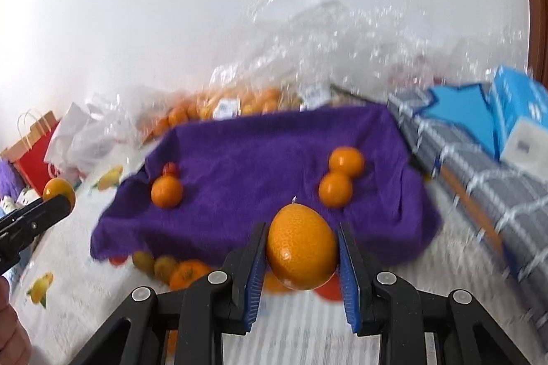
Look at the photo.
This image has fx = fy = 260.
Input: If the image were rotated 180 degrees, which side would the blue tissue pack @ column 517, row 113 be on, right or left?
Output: Left.
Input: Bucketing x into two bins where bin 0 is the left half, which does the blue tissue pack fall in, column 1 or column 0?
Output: Column 1.
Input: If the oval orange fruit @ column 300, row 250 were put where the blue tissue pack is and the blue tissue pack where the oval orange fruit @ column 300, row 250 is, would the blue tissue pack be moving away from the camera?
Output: No.
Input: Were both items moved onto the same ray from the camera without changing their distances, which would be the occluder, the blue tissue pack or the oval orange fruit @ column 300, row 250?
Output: The oval orange fruit.
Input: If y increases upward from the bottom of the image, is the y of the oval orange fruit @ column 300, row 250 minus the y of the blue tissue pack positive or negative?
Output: Negative.
